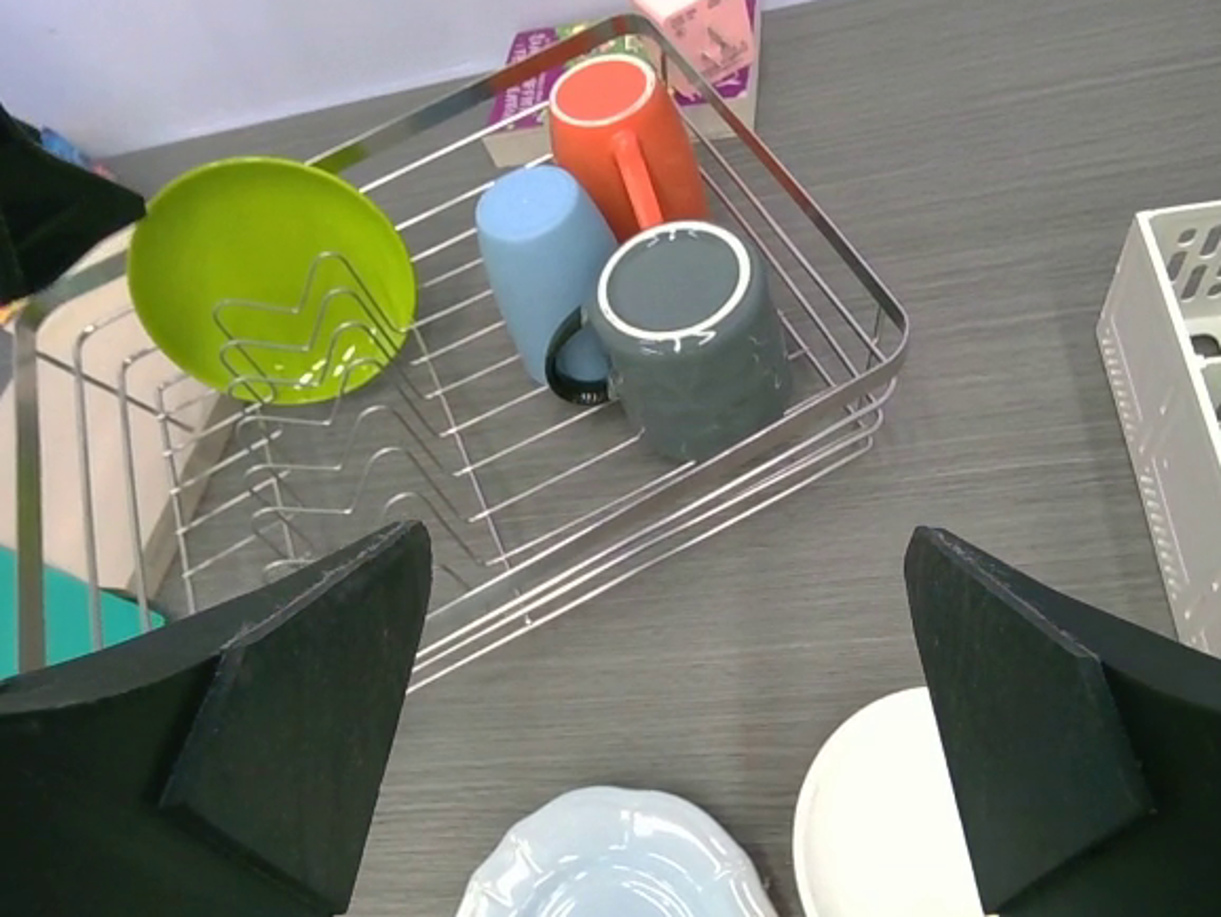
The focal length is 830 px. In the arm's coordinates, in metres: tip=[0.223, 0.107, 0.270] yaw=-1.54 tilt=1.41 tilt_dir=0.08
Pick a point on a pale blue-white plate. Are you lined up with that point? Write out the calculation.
Pale blue-white plate: at (613, 871)
Where the gripper would land if lowered vertically: (811, 755)
Gap right in the picture ≈ -0.093 m
Gap up in the picture ≈ -0.037 m
Picture right, in the arm's axes = (cos(yaw), sin(yaw)) = (cos(-1.54), sin(-1.54)) = (0.031, -1.000)
Picture up, in the arm's axes = (-sin(yaw), cos(yaw)) = (1.000, 0.031)
Move = gap right × picture right + gap up × picture up = -0.093 × (0.031, -1.000) + (-0.037) × (1.000, 0.031) = (-0.040, 0.092) m
New position = tip + move = (0.223, 0.107) + (-0.040, 0.092) = (0.183, 0.199) m
Length of the move = √((-0.040)² + 0.092²) = 0.100 m
Lined up (within 0.02 m)? 0.100 ≥ 0.02, so no
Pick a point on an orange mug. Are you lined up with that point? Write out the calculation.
Orange mug: at (617, 127)
Where the gripper would land if lowered vertically: (811, 755)
Gap right in the picture ≈ -0.066 m
Gap up in the picture ≈ 0.289 m
Picture right, in the arm's axes = (cos(yaw), sin(yaw)) = (cos(-1.54), sin(-1.54)) = (0.031, -1.000)
Picture up, in the arm's axes = (-sin(yaw), cos(yaw)) = (1.000, 0.031)
Move = gap right × picture right + gap up × picture up = -0.066 × (0.031, -1.000) + 0.289 × (1.000, 0.031) = (0.287, 0.075) m
New position = tip + move = (0.223, 0.107) + (0.287, 0.075) = (0.510, 0.182) m
Length of the move = √(0.287² + 0.075²) = 0.297 m
Lined up (within 0.02 m)? 0.297 ≥ 0.02, so no
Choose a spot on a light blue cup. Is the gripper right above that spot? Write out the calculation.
Light blue cup: at (546, 244)
Where the gripper would land if lowered vertically: (811, 755)
Gap right in the picture ≈ -0.097 m
Gap up in the picture ≈ 0.217 m
Picture right, in the arm's axes = (cos(yaw), sin(yaw)) = (cos(-1.54), sin(-1.54)) = (0.031, -1.000)
Picture up, in the arm's axes = (-sin(yaw), cos(yaw)) = (1.000, 0.031)
Move = gap right × picture right + gap up × picture up = -0.097 × (0.031, -1.000) + 0.217 × (1.000, 0.031) = (0.214, 0.104) m
New position = tip + move = (0.223, 0.107) + (0.214, 0.104) = (0.437, 0.211) m
Length of the move = √(0.214² + 0.104²) = 0.238 m
Lined up (within 0.02 m)? 0.238 ≥ 0.02, so no
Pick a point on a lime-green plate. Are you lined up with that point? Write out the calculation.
Lime-green plate: at (250, 248)
Where the gripper would land if lowered vertically: (811, 755)
Gap right in the picture ≈ -0.286 m
Gap up in the picture ≈ 0.269 m
Picture right, in the arm's axes = (cos(yaw), sin(yaw)) = (cos(-1.54), sin(-1.54)) = (0.031, -1.000)
Picture up, in the arm's axes = (-sin(yaw), cos(yaw)) = (1.000, 0.031)
Move = gap right × picture right + gap up × picture up = -0.286 × (0.031, -1.000) + 0.269 × (1.000, 0.031) = (0.260, 0.294) m
New position = tip + move = (0.223, 0.107) + (0.260, 0.294) = (0.483, 0.401) m
Length of the move = √(0.260² + 0.294²) = 0.392 m
Lined up (within 0.02 m)? 0.392 ≥ 0.02, so no
